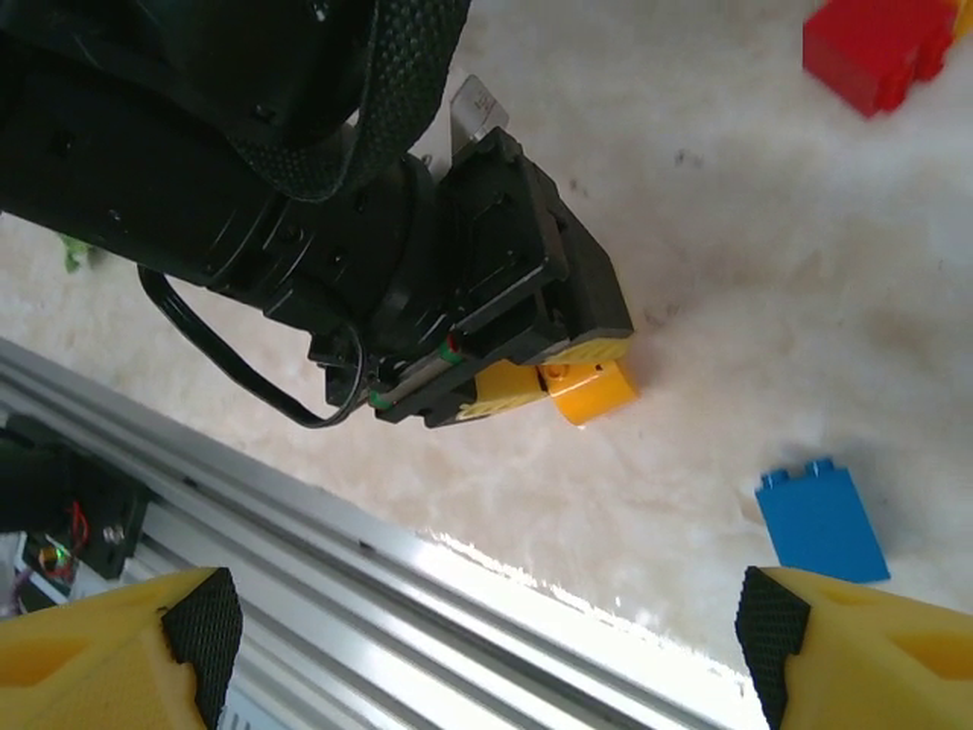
If the image gets a direction arrow showing which way the gripper must move to reach the red brick seen at (882, 53), does it point right or left?
A. left B. right
Answer: B
After spinning the image half a turn, is the blue brick seen at (821, 520) on the right-hand side?
A. no B. yes
Answer: A
